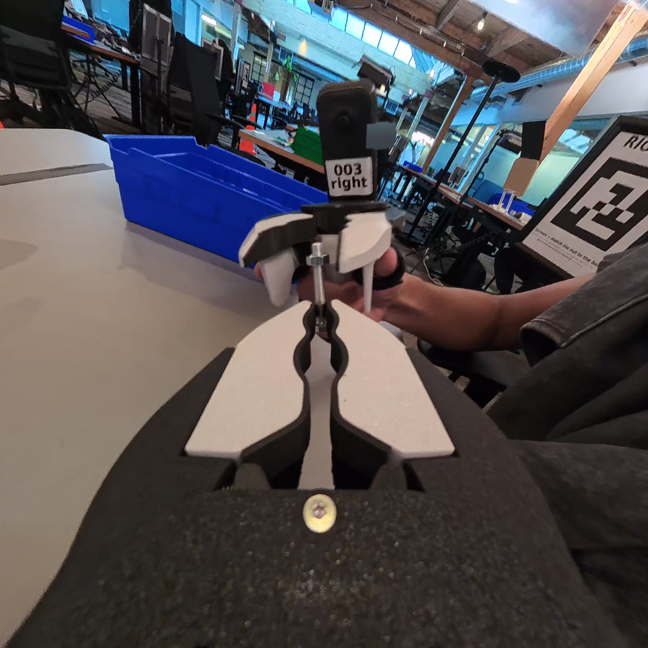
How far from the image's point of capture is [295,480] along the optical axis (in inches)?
7.91

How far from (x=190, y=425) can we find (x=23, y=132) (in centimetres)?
77.6

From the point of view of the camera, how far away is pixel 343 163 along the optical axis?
0.23 m

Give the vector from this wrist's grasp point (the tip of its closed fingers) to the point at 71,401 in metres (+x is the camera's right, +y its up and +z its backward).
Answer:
(-0.175, -0.064, -0.047)

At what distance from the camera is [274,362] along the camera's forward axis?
8.8 cm

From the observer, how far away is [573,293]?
0.33 meters

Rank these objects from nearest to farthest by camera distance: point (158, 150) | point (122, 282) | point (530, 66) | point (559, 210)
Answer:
1. point (122, 282)
2. point (158, 150)
3. point (559, 210)
4. point (530, 66)

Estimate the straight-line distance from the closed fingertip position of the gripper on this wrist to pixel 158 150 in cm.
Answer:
46.0

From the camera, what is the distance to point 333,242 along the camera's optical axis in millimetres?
218

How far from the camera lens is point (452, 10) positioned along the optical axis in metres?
4.40

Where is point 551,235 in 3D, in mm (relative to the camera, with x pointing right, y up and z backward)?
(557, 217, -664)

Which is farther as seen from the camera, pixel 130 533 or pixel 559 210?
pixel 559 210

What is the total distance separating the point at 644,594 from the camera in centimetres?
18.3

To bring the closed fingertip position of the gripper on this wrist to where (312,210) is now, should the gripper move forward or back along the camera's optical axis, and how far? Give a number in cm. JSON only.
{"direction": "forward", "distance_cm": 7.2}

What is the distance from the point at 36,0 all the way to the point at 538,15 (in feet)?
14.57

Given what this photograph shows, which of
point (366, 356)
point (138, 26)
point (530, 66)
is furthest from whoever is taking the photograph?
point (530, 66)

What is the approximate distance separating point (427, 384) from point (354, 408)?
2.4 centimetres

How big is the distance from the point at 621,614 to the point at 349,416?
28.5 cm

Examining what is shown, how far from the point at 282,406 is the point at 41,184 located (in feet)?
1.81

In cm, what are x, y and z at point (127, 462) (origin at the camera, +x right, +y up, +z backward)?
(-4.4, -3.1, -6.0)

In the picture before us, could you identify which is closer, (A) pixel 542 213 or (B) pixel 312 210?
(B) pixel 312 210

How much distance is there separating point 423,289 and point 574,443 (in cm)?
22.1

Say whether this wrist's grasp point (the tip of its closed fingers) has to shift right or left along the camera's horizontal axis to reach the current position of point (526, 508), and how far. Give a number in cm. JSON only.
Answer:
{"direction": "right", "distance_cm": 4.1}

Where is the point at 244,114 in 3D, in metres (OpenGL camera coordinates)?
(-1.418, 3.726, -4.829)

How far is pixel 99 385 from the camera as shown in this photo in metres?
0.20

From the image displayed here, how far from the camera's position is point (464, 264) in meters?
2.94

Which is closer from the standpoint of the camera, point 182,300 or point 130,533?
point 130,533
